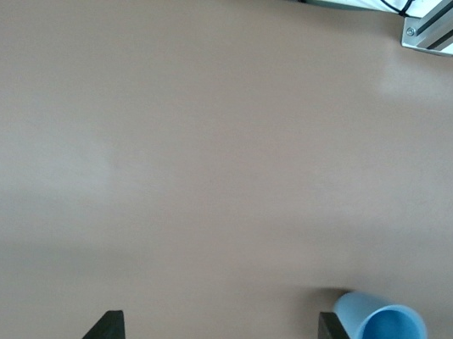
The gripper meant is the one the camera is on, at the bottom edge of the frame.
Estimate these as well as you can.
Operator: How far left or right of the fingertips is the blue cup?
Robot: Right: 18.3 centimeters
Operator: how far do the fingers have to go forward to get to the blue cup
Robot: 23.8 centimeters
